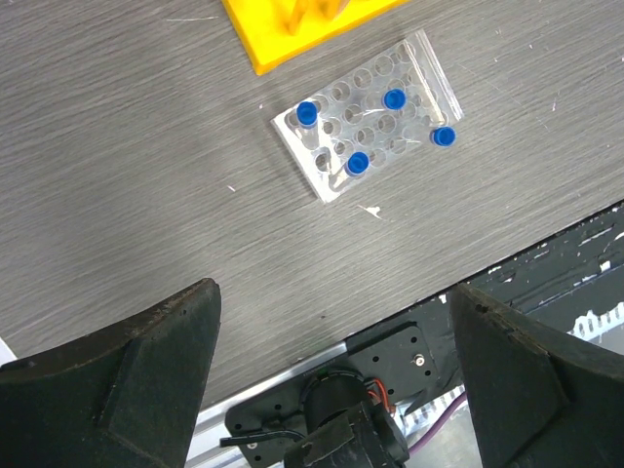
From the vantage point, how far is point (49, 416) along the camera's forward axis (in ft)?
0.214

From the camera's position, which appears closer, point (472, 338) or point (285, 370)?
point (472, 338)

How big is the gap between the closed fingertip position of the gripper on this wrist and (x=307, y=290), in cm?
23.0

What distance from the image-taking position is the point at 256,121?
340 mm

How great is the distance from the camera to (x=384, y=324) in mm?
392

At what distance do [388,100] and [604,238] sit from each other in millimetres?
292

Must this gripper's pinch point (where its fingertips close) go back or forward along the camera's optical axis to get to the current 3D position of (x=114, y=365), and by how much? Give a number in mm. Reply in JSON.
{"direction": "back", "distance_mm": 66}

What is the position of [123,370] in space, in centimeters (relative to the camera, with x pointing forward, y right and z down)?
(8.6, -3.7, 2.7)

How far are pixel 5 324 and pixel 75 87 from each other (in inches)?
7.75

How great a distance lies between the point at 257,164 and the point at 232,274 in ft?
0.315

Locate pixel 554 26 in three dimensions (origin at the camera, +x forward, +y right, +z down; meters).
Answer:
(0.351, 0.210, -0.180)

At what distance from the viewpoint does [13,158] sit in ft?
1.070

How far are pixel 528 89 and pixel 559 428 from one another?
0.363 m

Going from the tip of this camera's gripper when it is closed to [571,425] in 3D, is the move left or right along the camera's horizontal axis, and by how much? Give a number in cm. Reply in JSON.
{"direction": "right", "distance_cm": 3.6}

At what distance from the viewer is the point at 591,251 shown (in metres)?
0.403

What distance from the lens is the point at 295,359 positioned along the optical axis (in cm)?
39.0

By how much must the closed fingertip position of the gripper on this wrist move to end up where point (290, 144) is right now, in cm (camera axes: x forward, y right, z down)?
(16.7, -2.4, -8.5)

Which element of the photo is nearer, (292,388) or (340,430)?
(340,430)

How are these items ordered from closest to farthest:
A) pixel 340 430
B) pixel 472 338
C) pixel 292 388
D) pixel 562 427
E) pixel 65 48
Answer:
pixel 562 427 < pixel 472 338 < pixel 340 430 < pixel 65 48 < pixel 292 388

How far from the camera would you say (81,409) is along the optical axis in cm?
7.3

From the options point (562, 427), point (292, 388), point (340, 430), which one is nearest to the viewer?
point (562, 427)

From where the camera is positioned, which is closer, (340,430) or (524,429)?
(524,429)

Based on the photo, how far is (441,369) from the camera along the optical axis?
0.405 meters

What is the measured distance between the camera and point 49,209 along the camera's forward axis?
1.105 ft

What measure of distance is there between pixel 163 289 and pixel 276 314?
98mm

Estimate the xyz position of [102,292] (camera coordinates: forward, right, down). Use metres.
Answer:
(0.356, -0.171, 0.048)

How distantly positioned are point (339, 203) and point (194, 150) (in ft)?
0.411
